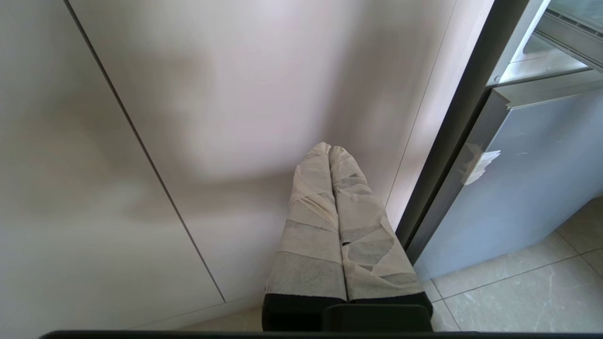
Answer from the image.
pixel column 261, row 265 distance from viewpoint = 0.80 metres
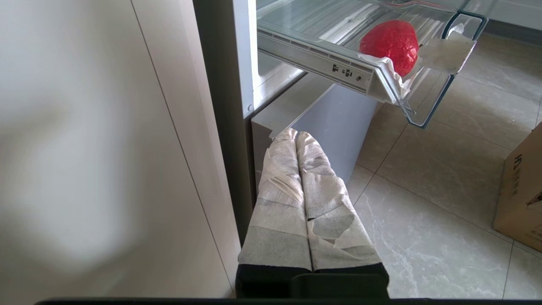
pixel column 430, row 175 distance from viewpoint = 1.35 metres
